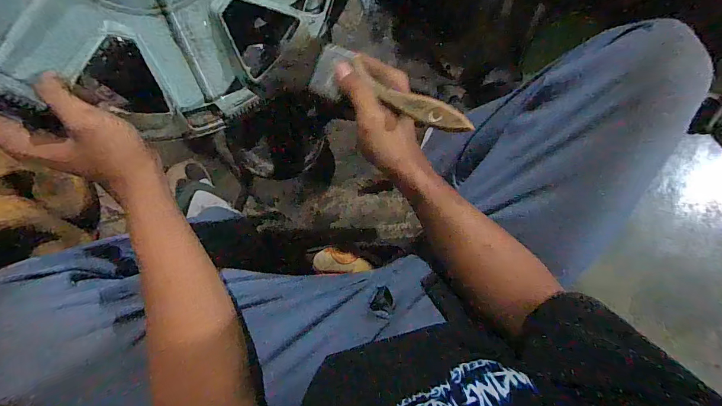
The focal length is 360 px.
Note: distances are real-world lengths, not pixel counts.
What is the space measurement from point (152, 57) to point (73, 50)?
0.056 metres

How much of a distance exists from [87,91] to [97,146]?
5.1 cm

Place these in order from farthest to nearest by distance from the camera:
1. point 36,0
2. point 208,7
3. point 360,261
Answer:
point 360,261
point 208,7
point 36,0

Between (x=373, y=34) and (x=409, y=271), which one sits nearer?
(x=409, y=271)

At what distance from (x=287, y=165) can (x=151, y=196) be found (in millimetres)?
486

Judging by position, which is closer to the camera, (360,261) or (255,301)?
(255,301)

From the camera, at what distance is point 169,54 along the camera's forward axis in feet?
1.081

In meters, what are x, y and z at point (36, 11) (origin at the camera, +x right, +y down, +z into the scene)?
(-0.247, -0.146, 0.273)

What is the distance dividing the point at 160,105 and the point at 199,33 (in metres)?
0.077

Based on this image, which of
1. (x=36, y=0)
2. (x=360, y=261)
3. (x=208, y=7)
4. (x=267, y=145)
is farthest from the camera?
(x=267, y=145)

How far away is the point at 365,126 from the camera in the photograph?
32.7cm

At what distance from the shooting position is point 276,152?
0.792 m

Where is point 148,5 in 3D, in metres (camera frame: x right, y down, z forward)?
(-0.182, -0.169, 0.308)

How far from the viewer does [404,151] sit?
34.7 centimetres

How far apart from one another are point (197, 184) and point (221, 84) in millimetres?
445

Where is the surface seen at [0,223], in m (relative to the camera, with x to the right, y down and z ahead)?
(-0.645, 0.037, 0.643)

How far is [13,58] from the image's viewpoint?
27.2 centimetres

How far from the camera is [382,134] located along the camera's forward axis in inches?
12.87

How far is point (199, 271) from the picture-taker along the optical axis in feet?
1.178

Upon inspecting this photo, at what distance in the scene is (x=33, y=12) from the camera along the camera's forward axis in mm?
272

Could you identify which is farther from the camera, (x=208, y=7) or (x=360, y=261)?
(x=360, y=261)

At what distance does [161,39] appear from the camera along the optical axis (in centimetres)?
32.2

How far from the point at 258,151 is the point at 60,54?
1.622 feet
